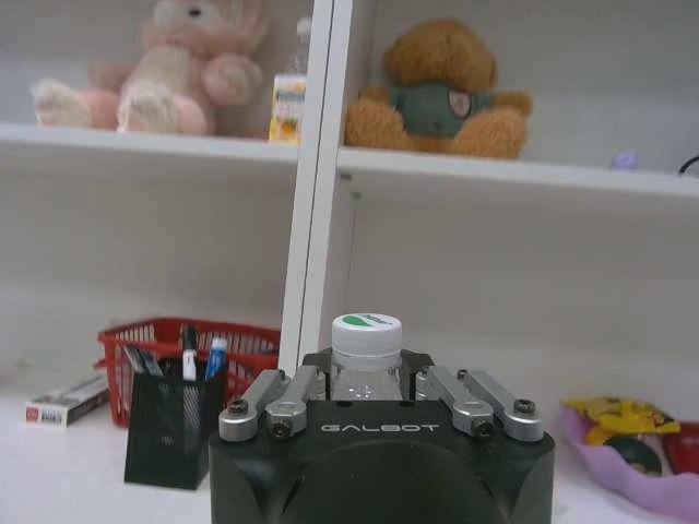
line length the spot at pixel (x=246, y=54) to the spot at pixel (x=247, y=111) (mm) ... 86
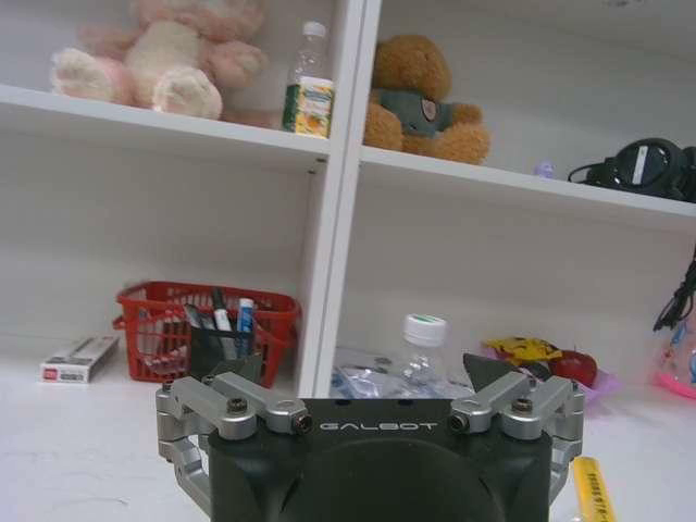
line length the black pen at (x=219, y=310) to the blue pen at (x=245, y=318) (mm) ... 34
